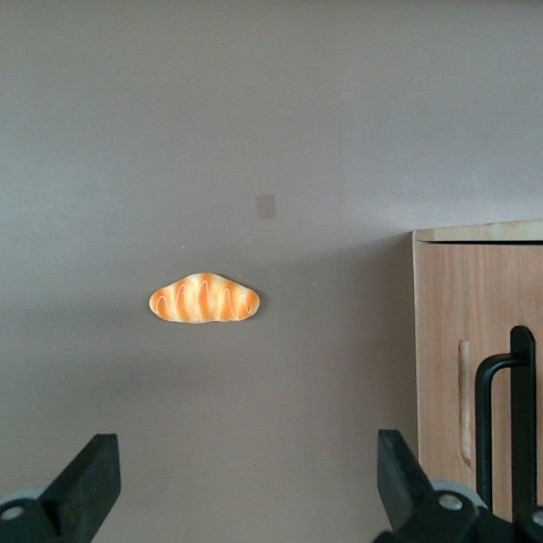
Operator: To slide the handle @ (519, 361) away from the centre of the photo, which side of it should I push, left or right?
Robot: left
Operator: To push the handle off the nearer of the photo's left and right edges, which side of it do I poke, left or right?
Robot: left
